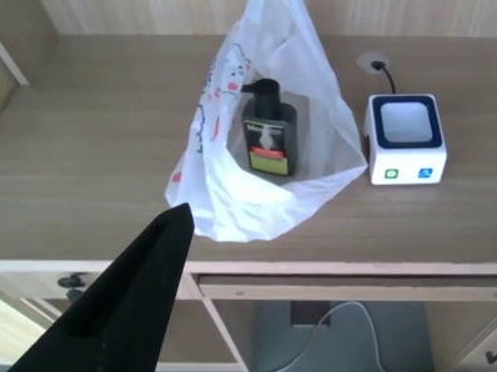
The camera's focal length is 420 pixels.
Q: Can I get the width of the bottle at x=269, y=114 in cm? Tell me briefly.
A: Best guess: 6.3 centimetres.
